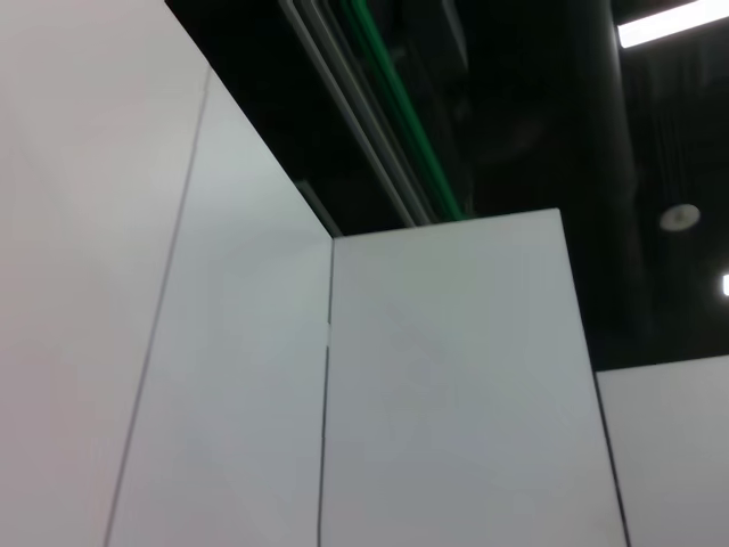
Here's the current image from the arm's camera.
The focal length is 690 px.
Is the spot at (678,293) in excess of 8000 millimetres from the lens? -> no
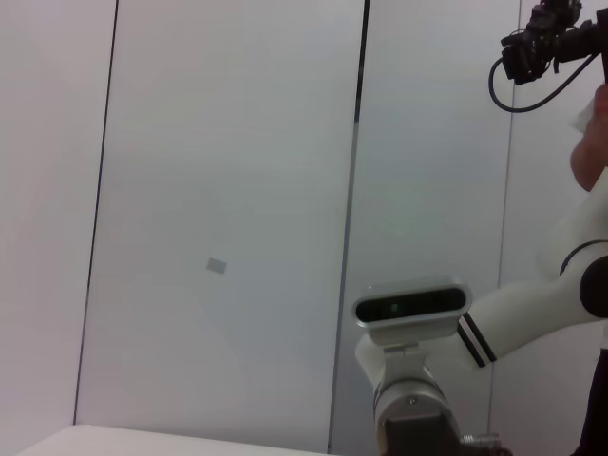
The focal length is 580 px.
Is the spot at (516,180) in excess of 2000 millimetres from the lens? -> no
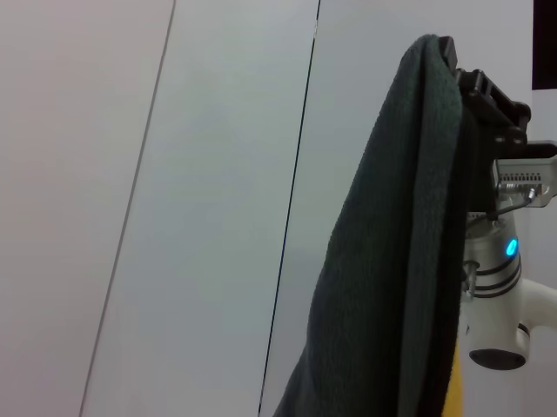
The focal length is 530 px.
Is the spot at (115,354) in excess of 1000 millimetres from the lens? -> no
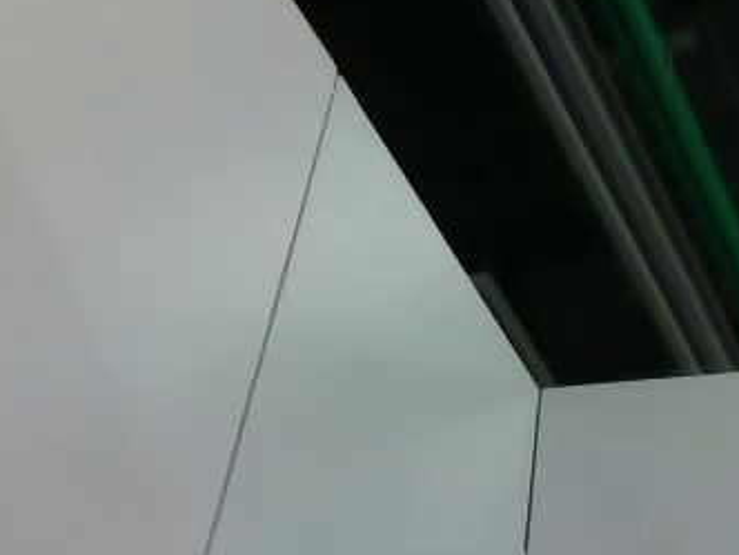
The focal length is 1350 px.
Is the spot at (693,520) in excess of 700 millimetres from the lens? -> yes
